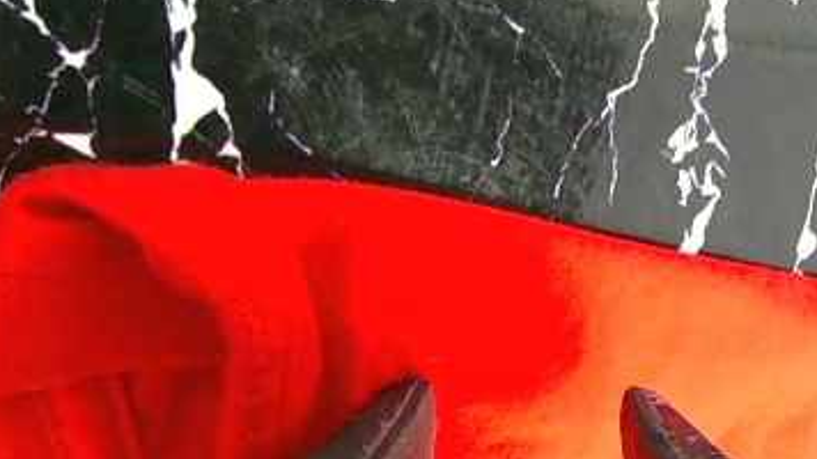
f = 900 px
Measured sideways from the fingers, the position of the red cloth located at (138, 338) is 5.0 cm left.
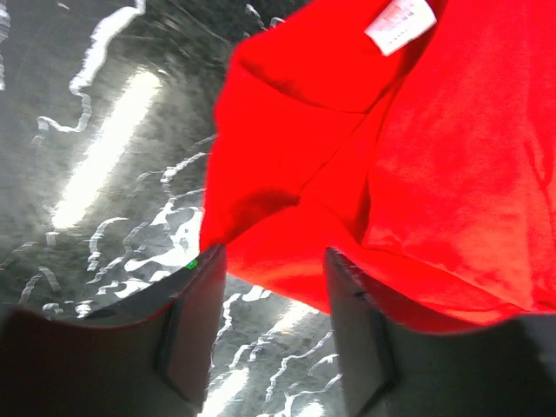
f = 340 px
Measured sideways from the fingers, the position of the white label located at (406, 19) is 5.9 cm right.
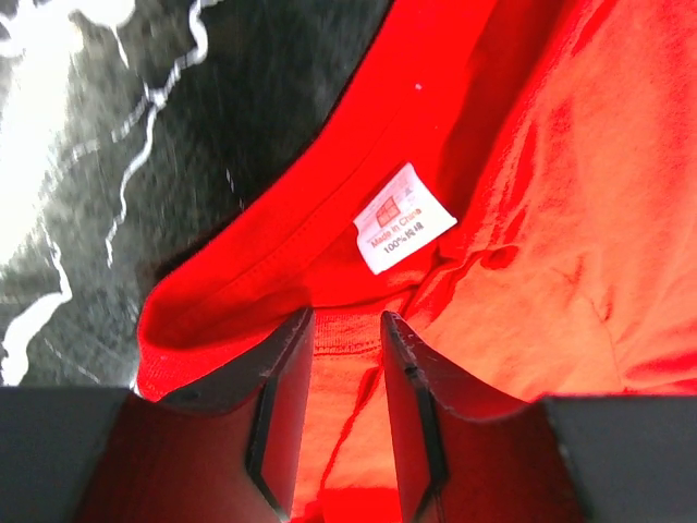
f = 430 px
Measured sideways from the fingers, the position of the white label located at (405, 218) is 1.8 cm right.
